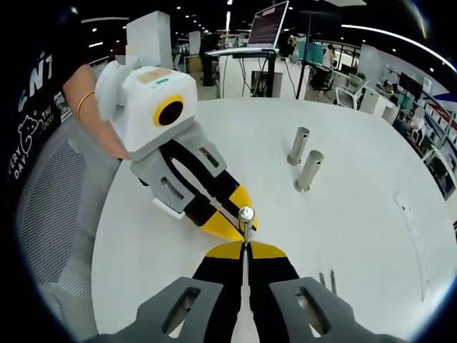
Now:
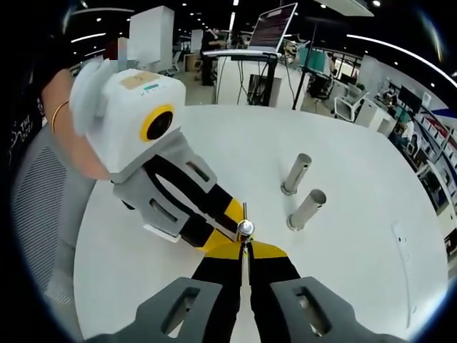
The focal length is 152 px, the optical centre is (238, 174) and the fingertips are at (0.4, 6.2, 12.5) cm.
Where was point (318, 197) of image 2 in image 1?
[316, 155]
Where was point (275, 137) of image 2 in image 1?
[279, 122]
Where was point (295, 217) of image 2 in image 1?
[301, 179]
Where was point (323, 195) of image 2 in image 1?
[320, 153]
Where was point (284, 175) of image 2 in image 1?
[288, 149]
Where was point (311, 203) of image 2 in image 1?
[312, 161]
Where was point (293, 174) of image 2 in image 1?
[296, 146]
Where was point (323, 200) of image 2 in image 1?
[321, 157]
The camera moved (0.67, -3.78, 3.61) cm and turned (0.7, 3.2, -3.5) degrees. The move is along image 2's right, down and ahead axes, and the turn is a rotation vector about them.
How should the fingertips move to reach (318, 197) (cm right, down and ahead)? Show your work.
Match in image 1: (316, 155)
Lens distortion: too large to triangulate
Depth ≈ 13.7 cm
Right of the camera ≈ 8.2 cm
Down from the camera ≈ 2.3 cm
From the fingertips = (right, down, depth) - fingertips = (8.2, 2.3, 13.7) - (0.4, 6.2, 12.5) = (7.8, -3.9, 1.2) cm
Is that point where the fingertips would close? no
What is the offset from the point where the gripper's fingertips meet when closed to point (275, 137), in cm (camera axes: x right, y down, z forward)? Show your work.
Match in image 1: (279, 122)
Lens distortion: too large to triangulate
Depth ≈ 31.9 cm
Right of the camera ≈ 8.1 cm
Down from the camera ≈ -8.1 cm
From the fingertips = (right, down, depth) - fingertips = (8.1, -8.1, 31.9) - (0.4, 6.2, 12.5) = (7.7, -14.3, 19.4) cm
Is that point where the fingertips would close? no
